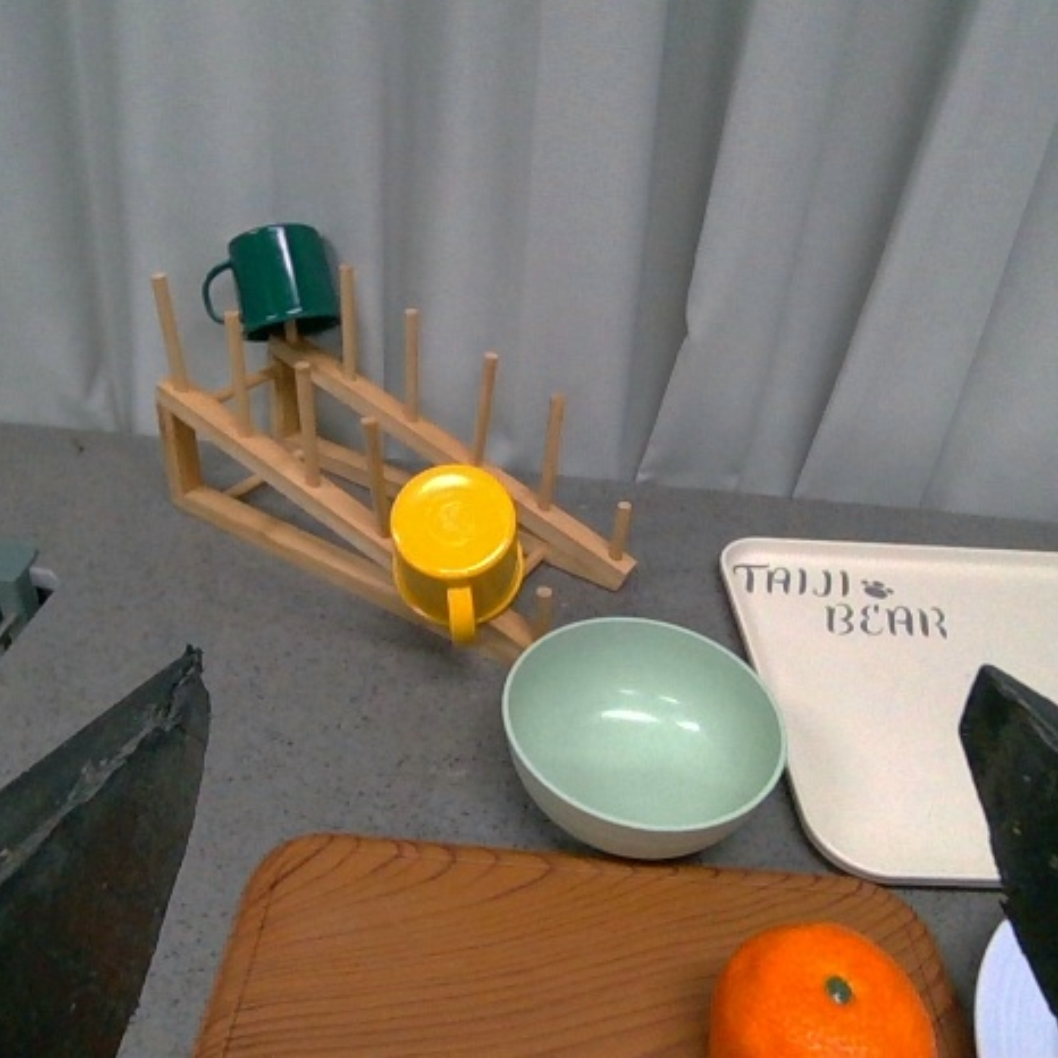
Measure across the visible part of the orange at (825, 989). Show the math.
Real size ≈ 6.8 cm
Endpoints: (716, 989), (916, 989)
Size in the image = 916 − 716 = 200 px
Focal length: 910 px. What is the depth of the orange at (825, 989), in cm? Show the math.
Distance from the camera = focal length × real size / size in the image = 910 × 6.8 / 200 = 30.9 cm
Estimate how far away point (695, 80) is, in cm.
58.2
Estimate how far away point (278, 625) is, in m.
0.559
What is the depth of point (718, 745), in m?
0.469
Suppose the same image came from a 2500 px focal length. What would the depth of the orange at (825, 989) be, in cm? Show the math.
Distance from the camera = focal length × real size / size in the image = 2500 × 6.8 / 200 = 85.0 cm
